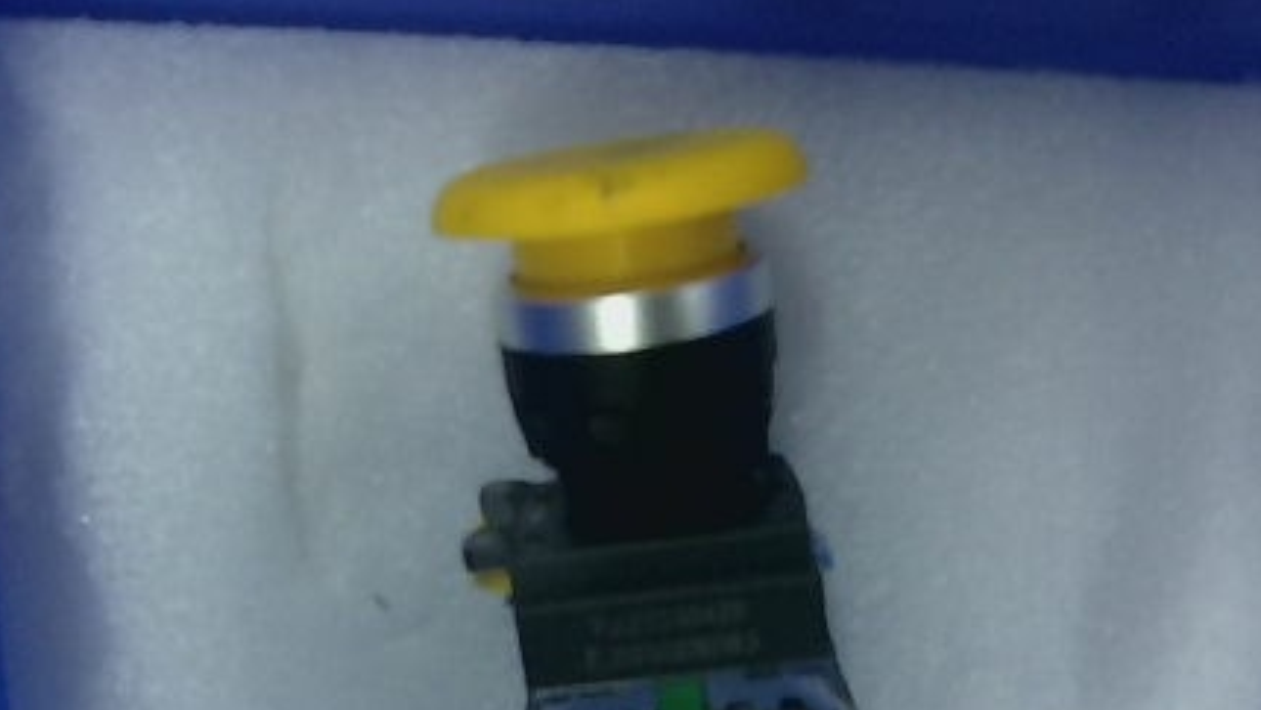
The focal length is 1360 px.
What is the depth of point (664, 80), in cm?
16.1
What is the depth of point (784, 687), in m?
0.152
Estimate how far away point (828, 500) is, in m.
0.173
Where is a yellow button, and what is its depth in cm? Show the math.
Position in the image: (634, 215)
Opposite edges: (475, 237), (774, 194)
Apparent size = √((774 − 475)² + (237 − 194)²) = 302 px
Real size ≈ 3.2 cm
Depth = focal length × real size ÷ apparent size = 1360 × 3.2 ÷ 302 = 14.4 cm
